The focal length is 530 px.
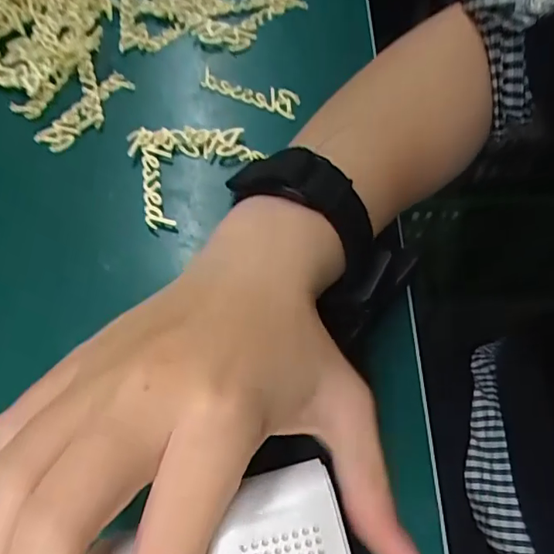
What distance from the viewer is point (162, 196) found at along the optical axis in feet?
0.97

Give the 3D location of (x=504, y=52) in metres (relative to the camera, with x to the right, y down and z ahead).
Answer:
(0.114, -0.112, 0.265)

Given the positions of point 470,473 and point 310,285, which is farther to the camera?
point 470,473

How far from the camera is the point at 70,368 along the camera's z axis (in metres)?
0.16

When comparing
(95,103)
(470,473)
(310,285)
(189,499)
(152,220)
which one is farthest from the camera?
(470,473)

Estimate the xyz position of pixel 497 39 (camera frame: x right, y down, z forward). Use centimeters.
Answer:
(11.0, -11.9, 26.6)

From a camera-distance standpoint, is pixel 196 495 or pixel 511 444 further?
pixel 511 444

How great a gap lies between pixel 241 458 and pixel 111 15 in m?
0.32

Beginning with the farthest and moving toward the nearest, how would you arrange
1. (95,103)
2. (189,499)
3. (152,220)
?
(95,103), (152,220), (189,499)

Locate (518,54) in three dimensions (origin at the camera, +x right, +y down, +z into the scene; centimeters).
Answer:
(11.8, -10.9, 25.9)

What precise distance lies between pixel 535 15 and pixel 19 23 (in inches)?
11.79

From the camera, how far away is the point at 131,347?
16.1 centimetres

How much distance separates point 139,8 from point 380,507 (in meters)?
0.33

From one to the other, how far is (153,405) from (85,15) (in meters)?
0.29

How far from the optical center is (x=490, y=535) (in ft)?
1.10

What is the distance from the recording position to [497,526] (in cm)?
33.3

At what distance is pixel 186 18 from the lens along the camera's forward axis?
1.128 ft

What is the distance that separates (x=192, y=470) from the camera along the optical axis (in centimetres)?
13.5

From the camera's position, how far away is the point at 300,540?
0.15 metres

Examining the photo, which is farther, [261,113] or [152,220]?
[261,113]

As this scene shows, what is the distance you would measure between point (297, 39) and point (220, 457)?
340mm

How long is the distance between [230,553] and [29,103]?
282 mm

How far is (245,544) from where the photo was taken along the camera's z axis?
0.489ft
